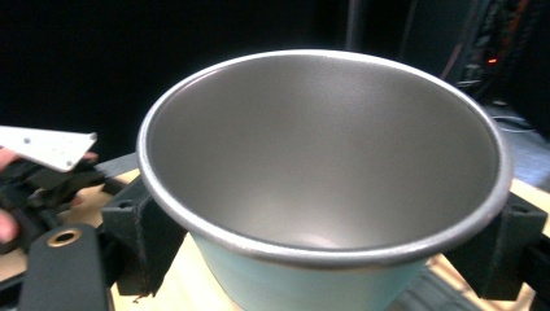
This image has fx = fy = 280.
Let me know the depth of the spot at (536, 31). 1.5 meters from the camera.
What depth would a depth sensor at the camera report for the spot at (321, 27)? Estimated at 1.4 meters.
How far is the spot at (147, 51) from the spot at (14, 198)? I'd say 0.9 meters.
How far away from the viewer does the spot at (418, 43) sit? Looks like 1.3 meters.
